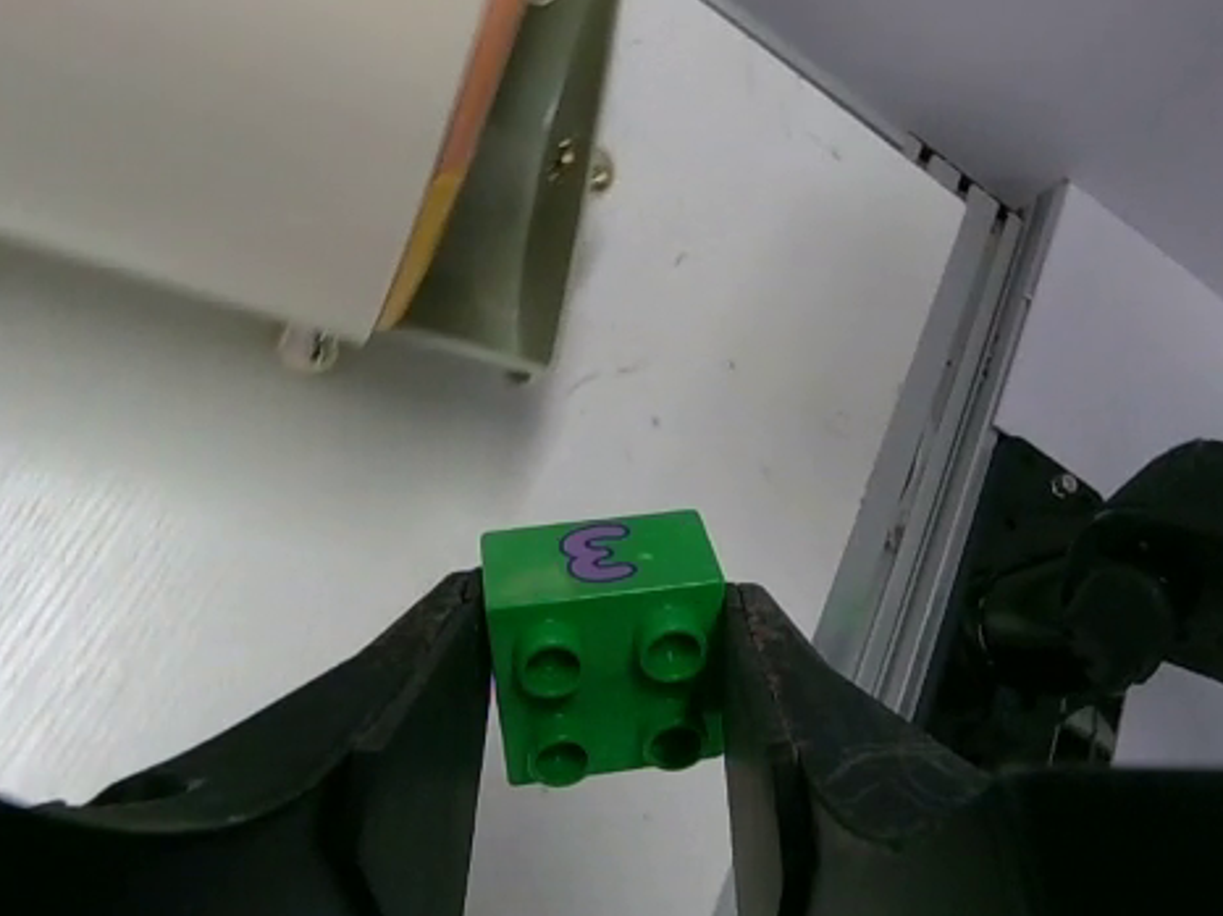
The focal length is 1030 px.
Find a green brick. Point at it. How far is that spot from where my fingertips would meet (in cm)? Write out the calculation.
Where the fingertips would meet: at (607, 604), depth ≈ 14.9 cm
Green brick: at (602, 607), depth ≈ 13.2 cm
Forward = object depth − fingertip depth = 13.2 − 14.9 = -1.7 cm
Right of the fingertips ≈ 0.0 cm
Down from the fingertips ≈ -0.1 cm
Distance = √(forward² + right² + down²) = √((-1.7)² + 0.0² + (-0.1)²) = 1.7 cm
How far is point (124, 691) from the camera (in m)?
0.331
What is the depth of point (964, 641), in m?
0.474
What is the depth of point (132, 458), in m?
0.352
